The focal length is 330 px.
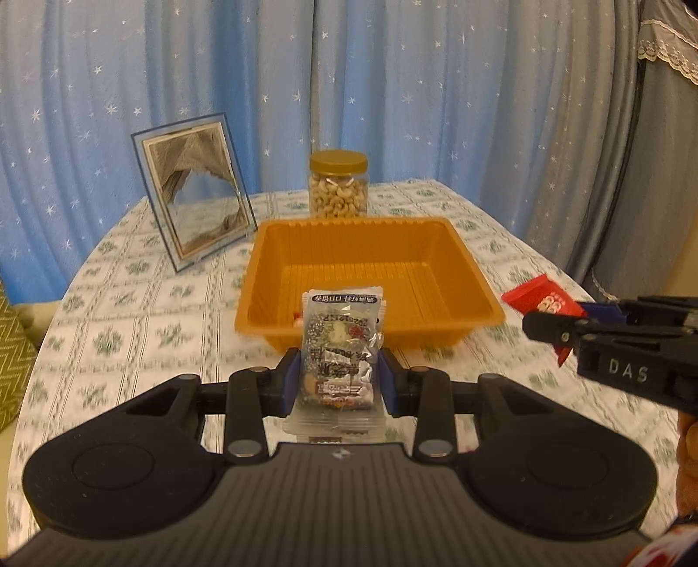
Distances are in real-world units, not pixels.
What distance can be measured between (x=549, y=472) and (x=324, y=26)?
794mm

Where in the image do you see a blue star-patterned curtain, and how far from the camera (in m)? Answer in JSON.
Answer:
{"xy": [393, 87], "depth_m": 0.708}

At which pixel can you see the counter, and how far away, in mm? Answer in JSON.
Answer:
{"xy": [131, 314], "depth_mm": 380}

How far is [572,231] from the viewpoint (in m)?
1.112

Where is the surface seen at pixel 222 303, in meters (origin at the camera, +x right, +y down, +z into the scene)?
(-0.157, 0.036, 0.411)

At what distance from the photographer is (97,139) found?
0.575 meters

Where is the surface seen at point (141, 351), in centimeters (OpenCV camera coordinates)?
(-24.3, 9.2, 33.7)

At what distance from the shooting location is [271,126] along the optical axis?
663 millimetres

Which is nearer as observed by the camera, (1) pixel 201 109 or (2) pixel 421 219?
(2) pixel 421 219

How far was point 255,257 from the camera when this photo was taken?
15.00 inches

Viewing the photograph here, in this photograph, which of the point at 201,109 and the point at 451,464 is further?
the point at 201,109

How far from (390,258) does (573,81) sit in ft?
3.645

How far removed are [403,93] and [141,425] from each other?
0.846 meters

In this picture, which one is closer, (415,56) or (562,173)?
(415,56)

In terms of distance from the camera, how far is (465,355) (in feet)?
1.133

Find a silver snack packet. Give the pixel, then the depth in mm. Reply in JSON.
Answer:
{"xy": [343, 349], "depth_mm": 145}

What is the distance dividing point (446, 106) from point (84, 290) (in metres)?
0.963

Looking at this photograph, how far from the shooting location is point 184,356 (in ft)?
1.105

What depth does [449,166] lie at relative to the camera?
36.37 inches

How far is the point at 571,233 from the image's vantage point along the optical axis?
1118 mm
